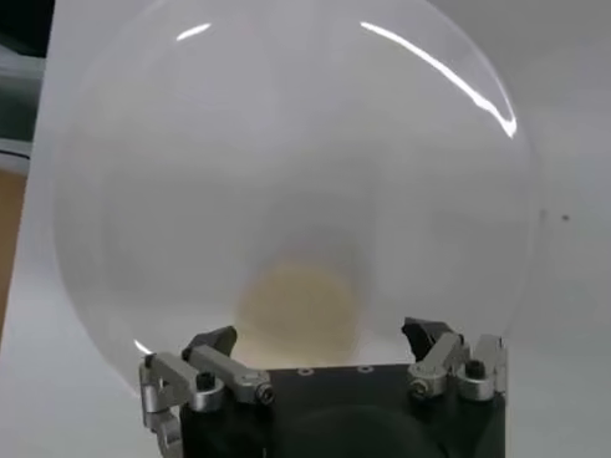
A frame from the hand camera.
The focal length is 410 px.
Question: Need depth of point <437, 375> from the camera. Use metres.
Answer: 0.149

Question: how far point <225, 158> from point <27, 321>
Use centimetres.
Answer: 17.3

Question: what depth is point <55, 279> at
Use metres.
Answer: 0.273

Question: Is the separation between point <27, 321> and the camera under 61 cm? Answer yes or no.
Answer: yes

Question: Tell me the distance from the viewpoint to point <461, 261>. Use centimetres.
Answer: 28.3

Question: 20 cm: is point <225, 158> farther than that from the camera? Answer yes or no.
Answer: yes

